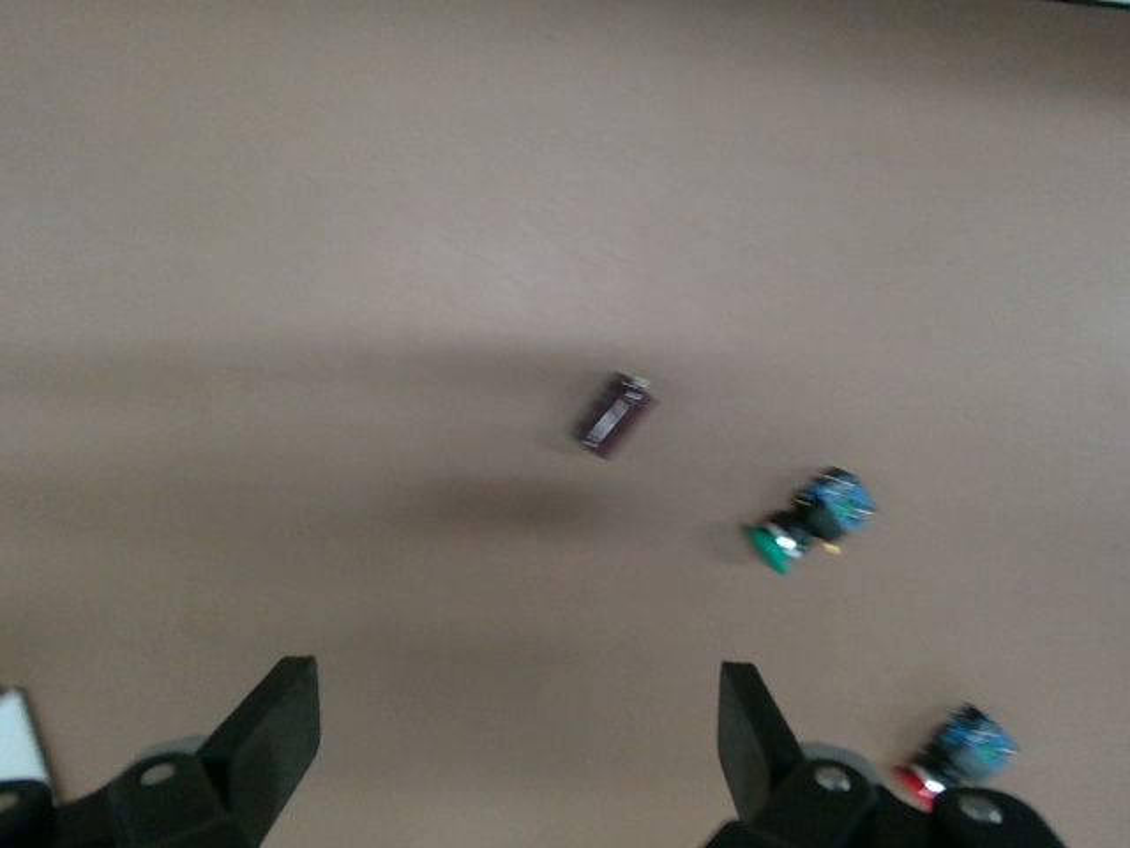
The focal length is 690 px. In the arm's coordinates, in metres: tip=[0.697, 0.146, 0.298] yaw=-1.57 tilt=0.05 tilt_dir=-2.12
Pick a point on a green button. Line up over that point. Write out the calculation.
Green button: pixel (804, 525)
Going straight down, the gripper lands at: (531, 454)
Offset right in the image ~ 0.180 m
Offset up in the image ~ -0.048 m
Image right, in the arm's axes = (cos(yaw), sin(yaw)) = (cos(-1.57), sin(-1.57)) = (0.001, -1.000)
Image up, in the arm's axes = (-sin(yaw), cos(yaw)) = (1.000, 0.001)
Move = offset right * image right + offset up * image up = 0.180 * (0.001, -1.000) + (-0.048) * (1.000, 0.001) = (-0.048, -0.180) m
Target = tip + move = (0.697, 0.146) + (-0.048, -0.180) = (0.649, -0.034) m
Length of the move = sqrt((-0.048)**2 + (-0.180)**2) = 0.186 m
Already lined up (within 0.02 m)? 0.186 >= 0.02, so no
